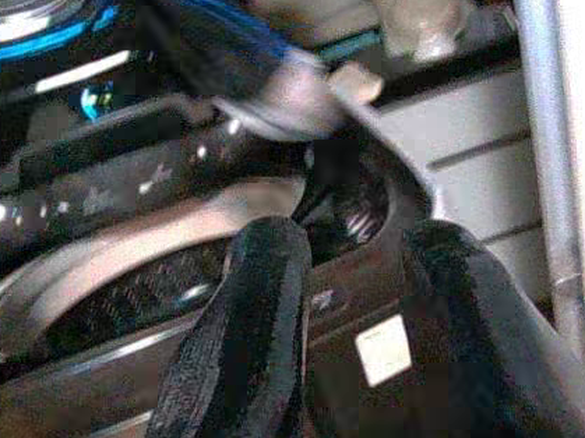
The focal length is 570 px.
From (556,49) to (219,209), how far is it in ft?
1.416

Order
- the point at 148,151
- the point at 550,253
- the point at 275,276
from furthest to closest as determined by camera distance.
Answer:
the point at 148,151, the point at 550,253, the point at 275,276

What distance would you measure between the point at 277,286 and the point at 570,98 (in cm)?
32.3

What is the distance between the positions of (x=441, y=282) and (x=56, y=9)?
0.670 metres

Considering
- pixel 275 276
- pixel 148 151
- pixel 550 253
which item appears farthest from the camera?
pixel 148 151

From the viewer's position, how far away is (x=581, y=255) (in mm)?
395

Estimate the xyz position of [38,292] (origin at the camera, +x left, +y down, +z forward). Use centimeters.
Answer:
(29.0, 8.3, 66.0)

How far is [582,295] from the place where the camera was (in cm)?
41.4

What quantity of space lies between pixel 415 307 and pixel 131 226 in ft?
2.066

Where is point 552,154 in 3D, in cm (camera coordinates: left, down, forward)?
(-17.5, -4.4, 37.3)

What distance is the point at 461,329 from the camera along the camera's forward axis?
6.8 cm

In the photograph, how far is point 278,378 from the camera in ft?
0.206

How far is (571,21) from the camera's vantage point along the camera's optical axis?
0.316m

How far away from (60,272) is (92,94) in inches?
8.31

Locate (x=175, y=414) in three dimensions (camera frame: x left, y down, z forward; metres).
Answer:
(0.012, 0.021, 0.061)

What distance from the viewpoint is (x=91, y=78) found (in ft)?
2.178

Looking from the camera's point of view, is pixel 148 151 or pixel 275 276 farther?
pixel 148 151

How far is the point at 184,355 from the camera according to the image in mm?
68

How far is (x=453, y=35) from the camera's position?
121.9 cm

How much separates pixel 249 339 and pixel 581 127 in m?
0.339

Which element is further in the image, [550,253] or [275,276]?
[550,253]

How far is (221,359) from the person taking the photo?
0.065 meters
